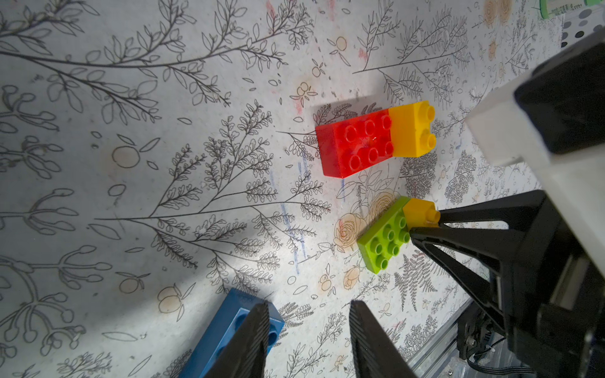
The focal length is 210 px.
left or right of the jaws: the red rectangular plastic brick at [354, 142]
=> right
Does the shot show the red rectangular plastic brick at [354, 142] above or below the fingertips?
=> above
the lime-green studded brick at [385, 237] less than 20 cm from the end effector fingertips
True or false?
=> true
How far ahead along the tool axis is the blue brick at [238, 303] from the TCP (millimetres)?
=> 12 mm
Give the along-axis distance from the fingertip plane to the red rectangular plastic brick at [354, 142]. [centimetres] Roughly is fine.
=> 7 cm
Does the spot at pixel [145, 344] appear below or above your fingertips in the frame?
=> below
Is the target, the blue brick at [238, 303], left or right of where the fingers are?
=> left
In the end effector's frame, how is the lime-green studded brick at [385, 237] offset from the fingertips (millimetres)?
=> 64 mm right; 22 mm down; 77 mm forward
